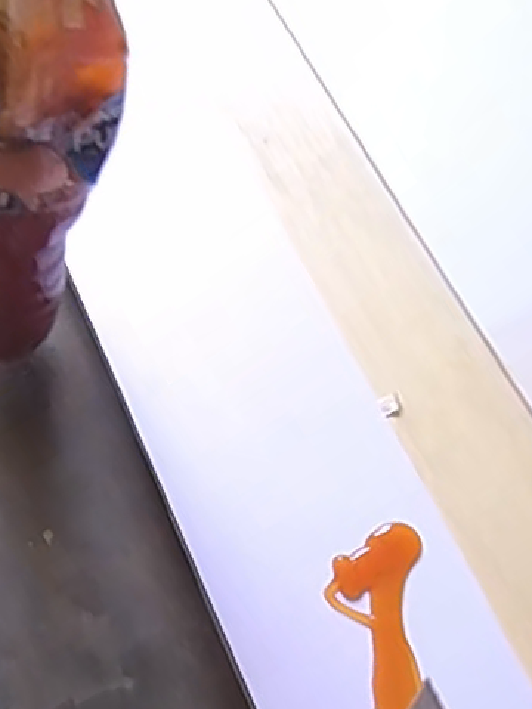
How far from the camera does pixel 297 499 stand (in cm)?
55.0

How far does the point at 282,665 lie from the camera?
0.498m

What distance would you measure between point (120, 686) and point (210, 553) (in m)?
0.103

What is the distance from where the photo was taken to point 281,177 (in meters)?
0.689

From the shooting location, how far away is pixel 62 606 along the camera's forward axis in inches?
21.21

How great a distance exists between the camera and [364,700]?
0.479m

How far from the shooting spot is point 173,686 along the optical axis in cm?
51.6

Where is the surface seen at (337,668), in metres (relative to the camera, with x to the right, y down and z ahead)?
(0.043, 0.190, 0.493)

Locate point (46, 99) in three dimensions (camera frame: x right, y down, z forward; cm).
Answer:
(-10.3, -11.7, 40.2)

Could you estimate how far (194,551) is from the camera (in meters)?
0.536

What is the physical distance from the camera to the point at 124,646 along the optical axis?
528 millimetres

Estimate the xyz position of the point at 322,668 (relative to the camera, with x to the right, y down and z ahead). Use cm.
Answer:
(3.5, 19.1, 49.4)

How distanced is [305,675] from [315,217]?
350mm

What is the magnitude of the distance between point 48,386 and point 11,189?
0.686ft

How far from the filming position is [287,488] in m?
0.554

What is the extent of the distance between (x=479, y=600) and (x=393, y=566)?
2.23 inches

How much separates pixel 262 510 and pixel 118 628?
0.403 ft

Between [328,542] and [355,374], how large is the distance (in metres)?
0.126
